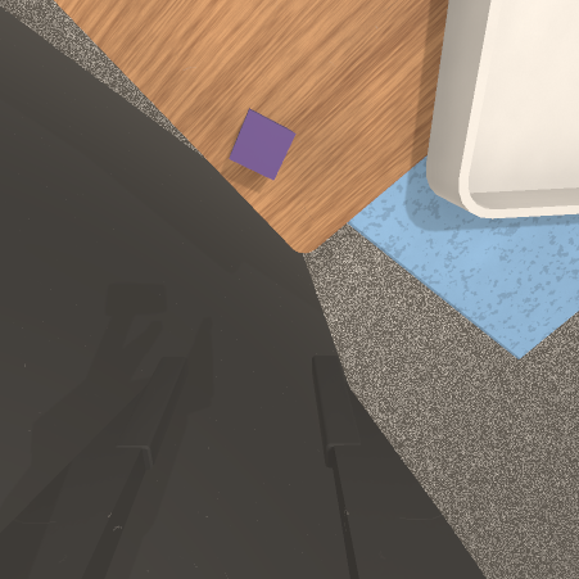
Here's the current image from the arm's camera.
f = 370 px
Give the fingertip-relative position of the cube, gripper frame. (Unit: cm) 0.0 to the right, 6.8 up, 11.1 forward
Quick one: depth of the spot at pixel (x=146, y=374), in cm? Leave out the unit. 28.9
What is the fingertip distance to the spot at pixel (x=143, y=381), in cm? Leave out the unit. 18.6
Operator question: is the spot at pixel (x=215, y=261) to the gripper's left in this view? Yes.
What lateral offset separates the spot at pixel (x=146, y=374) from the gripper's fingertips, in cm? 9.2 to the left
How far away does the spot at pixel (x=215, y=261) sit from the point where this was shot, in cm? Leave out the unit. 54.5
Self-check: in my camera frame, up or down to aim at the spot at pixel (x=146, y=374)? down
